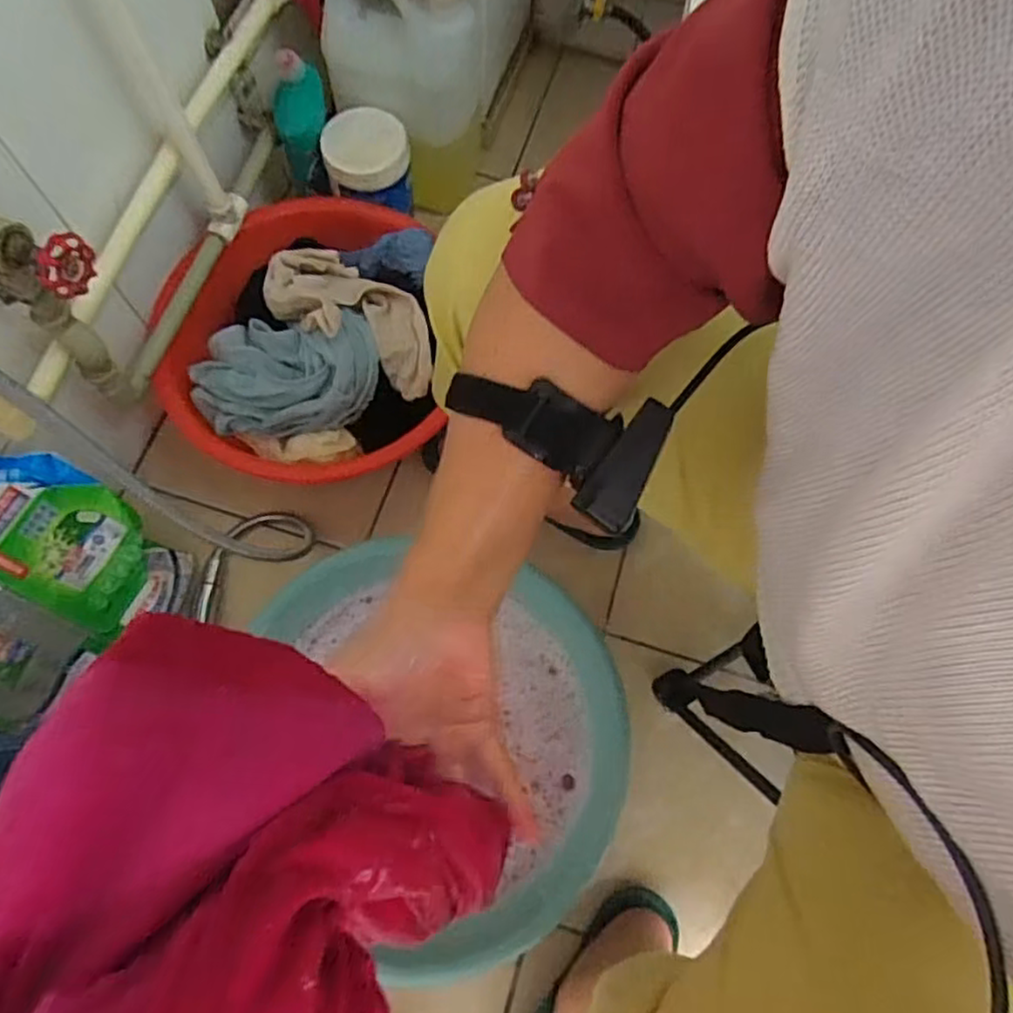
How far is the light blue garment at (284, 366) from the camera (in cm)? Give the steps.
Edges: (190, 387), (380, 367)
True size: about 20.8 cm
Size in the image = sqrt((380 - 190)^2 + (387 - 367)^2) = 191 px
Focal length: about 680 px
Distance = focal length * true size / size in the image = 680 * 20.8 / 191 = 74.1 cm
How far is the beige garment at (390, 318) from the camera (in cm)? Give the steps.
Edges: (268, 262), (432, 365)
True size: about 21.7 cm
Size in the image = sqrt((432 - 268)^2 + (365 - 262)^2) = 194 px
Distance = focal length * true size / size in the image = 680 * 21.7 / 194 = 76.1 cm
